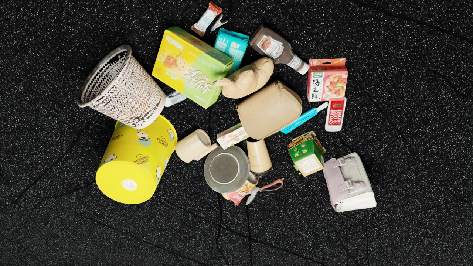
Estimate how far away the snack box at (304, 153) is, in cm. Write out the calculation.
Edge pixels: (299, 136), (315, 172)
Physical size parallel to the image plane ≈ 14.0 cm
Size in pixels = √((315 - 299)² + (172 - 136)²) = 39 px
Focal length ≈ 340 px
Depth = focal length · physical size / size in pixels = 340 · 14.0 / 39 = 122.1 cm
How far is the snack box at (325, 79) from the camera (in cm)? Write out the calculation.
Edge pixels: (327, 59), (327, 101)
Physical size parallel to the image plane ≈ 13.2 cm
Size in pixels = 101 - 59 = 42 px
Depth = focal length · physical size / size in pixels = 340 · 13.2 / 42 = 106.9 cm
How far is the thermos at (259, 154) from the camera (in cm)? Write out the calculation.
Edge pixels: (256, 139), (262, 176)
Physical size parallel to the image plane ≈ 13.3 cm
Size in pixels = √((262 - 256)² + (176 - 139)²) = 37 px
Depth = focal length · physical size / size in pixels = 340 · 13.3 / 37 = 122.2 cm
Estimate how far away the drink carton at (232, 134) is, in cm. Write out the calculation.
Edge pixels: (218, 143), (244, 129)
Physical size parallel to the image plane ≈ 10.5 cm
Size in pixels = √((244 - 218)² + (143 - 129)²) = 30 px
Depth = focal length · physical size / size in pixels = 340 · 10.5 / 30 = 119.0 cm
